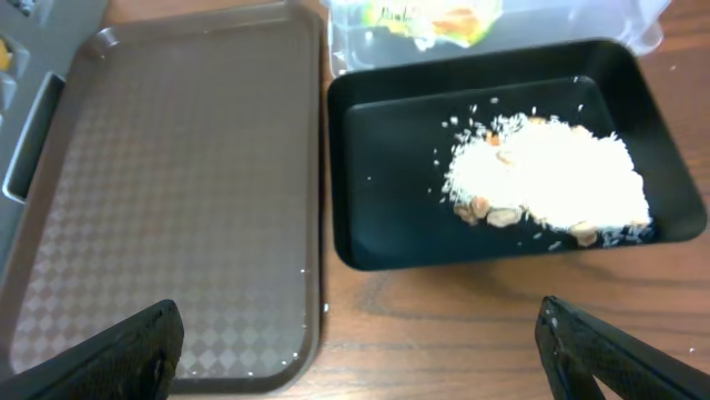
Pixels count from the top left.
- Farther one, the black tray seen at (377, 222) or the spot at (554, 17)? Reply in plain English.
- The spot at (554, 17), it's more distant.
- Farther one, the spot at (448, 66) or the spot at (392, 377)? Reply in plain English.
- The spot at (448, 66), it's more distant.
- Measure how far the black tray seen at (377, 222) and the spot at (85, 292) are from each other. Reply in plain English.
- Best guess: 27.8 cm.
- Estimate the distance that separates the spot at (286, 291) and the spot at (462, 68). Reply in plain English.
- Around 25.6 cm.
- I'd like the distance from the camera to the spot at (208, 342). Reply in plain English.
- Approximately 30.3 cm.
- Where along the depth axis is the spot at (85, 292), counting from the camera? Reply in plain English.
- Around 33.1 cm.
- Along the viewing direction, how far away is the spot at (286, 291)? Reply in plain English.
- The camera is 31.0 cm from the spot at (286, 291).
